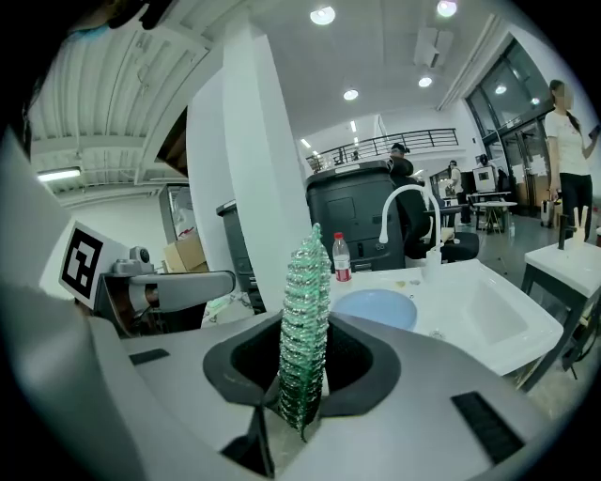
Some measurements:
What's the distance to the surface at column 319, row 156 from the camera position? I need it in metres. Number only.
5.699
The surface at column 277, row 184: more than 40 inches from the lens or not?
no
